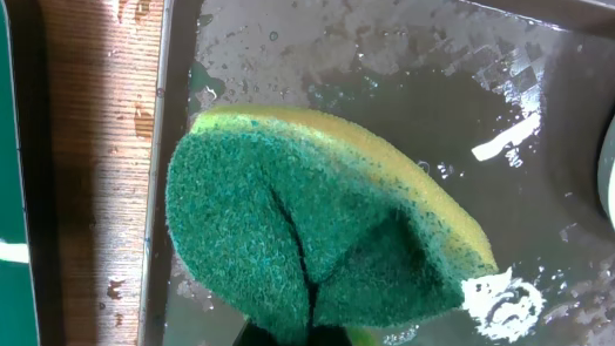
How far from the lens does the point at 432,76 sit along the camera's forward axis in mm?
200

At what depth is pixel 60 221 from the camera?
0.199 m

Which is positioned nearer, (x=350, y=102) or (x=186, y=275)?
(x=350, y=102)

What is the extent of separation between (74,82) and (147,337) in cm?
14.7

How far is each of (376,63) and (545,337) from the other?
242 mm

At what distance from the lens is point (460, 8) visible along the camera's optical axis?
0.625ft

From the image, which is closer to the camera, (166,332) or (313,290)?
(313,290)

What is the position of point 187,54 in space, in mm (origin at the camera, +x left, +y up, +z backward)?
(56, 55, -177)

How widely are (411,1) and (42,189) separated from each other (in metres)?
0.197

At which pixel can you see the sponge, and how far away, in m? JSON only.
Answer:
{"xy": [308, 239], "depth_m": 0.077}

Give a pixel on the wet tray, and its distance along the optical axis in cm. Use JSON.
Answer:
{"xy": [391, 65], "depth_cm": 19.5}

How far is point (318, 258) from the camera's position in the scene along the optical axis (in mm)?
77

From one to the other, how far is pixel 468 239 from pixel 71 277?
0.722ft

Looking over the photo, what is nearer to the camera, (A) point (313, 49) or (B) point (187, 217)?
(B) point (187, 217)

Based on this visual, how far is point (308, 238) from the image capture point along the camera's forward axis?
0.253ft

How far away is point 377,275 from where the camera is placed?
7.8cm

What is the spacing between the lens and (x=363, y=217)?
3.01 inches

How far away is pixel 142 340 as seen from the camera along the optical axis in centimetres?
21.6

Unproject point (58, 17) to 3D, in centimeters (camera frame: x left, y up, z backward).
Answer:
(11.2, 7.0, -16.8)
